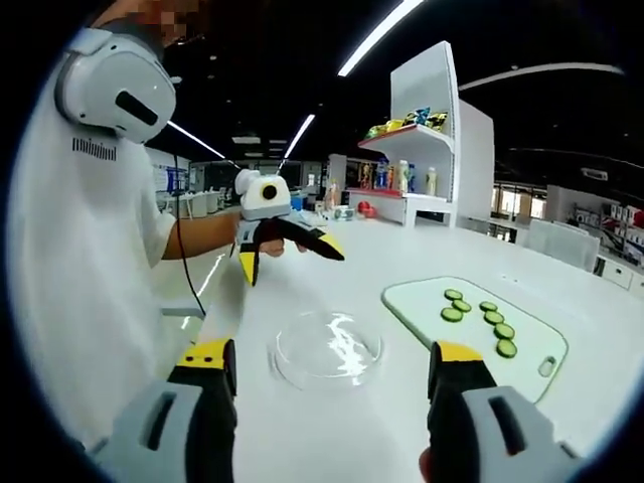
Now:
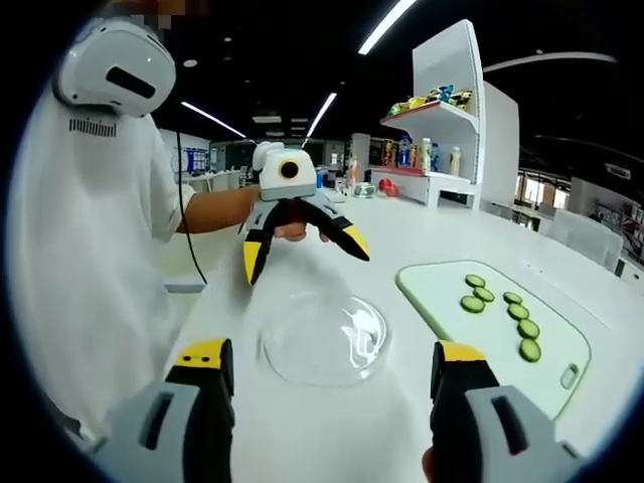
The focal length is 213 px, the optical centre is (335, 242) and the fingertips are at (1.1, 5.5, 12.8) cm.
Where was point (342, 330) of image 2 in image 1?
[335, 343]
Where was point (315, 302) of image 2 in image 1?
[309, 320]
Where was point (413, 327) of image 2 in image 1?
[400, 338]
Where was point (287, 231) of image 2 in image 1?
[271, 247]
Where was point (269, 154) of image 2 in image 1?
[251, 180]
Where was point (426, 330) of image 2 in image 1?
[412, 339]
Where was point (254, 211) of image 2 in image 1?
[240, 230]
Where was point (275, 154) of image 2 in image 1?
[256, 179]
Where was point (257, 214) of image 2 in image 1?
[244, 232]
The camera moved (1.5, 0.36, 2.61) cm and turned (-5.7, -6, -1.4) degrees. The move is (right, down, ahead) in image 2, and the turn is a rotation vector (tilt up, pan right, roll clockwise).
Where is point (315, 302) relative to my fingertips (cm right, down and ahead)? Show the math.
Same point in image 1: (309, 320)
Lens distortion: small
Corrected for the turn = (309, 320) rotated by (5.7, 6, 1.4) degrees = (330, 296)
Shift in x = 330 - 315 = 15 px
Pixels from centre = 330 - 335 = -5 px
Depth = (focal length × move right - pixels from centre × move ahead) / shift = (213 × 1.5 - (-5) × 2.61) / 15 = (319.5 - (-13.05)) / 15 = 332.55 / 15 = 22.2 cm
Right of the camera ≈ -2.1 cm
Down from the camera ≈ 6.5 cm
Offset = (right, down, depth) - fingertips = (-2.1, 6.5, 22.2) - (1.1, 5.5, 12.8) = (-3.2, 1.0, 9.4) cm
If I closed now, would that point be between the fingertips? no
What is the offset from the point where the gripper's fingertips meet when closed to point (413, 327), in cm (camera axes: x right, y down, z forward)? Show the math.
Same point in image 1: (400, 338)
Lens distortion: too large to triangulate
Depth ≈ 18.8 cm
Right of the camera ≈ 7.7 cm
Down from the camera ≈ 8.5 cm
Offset = (right, down, depth) - fingertips = (7.7, 8.5, 18.8) - (1.1, 5.5, 12.8) = (6.6, 3.0, 6.0) cm
If I closed now, would that point be between the fingertips? no
